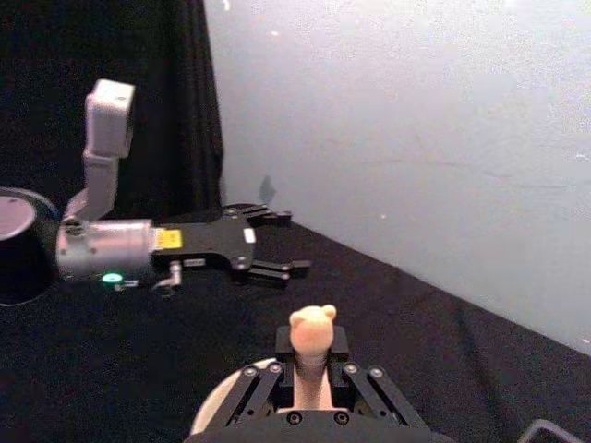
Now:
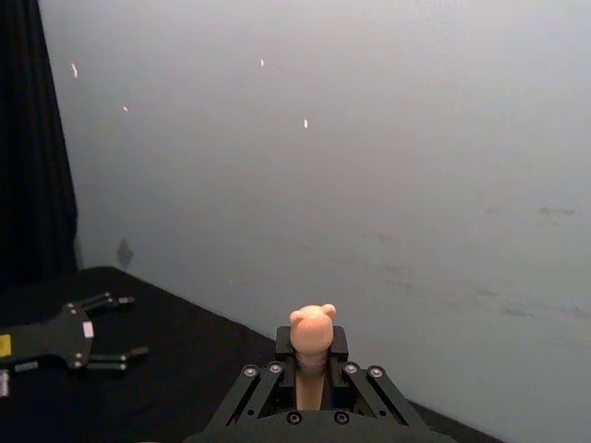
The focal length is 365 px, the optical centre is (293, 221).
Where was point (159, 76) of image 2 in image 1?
out of view
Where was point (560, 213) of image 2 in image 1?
out of view
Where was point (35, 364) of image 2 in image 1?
[202, 261]
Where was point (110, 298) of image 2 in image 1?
[268, 210]
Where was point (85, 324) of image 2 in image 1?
[246, 230]
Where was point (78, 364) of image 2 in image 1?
[241, 266]
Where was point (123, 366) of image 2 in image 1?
[285, 276]
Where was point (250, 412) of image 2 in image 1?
on the gripper
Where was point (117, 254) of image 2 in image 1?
[260, 190]
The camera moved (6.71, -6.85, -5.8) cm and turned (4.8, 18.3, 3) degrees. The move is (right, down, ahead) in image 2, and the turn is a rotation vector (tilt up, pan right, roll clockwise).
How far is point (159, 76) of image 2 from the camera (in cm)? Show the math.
Match in image 1: out of view, so can't triangulate
Estimated depth ≈ 65.5 cm
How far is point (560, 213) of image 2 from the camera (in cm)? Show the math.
Match in image 1: out of view, so can't triangulate
Estimated depth ≈ 36.7 cm
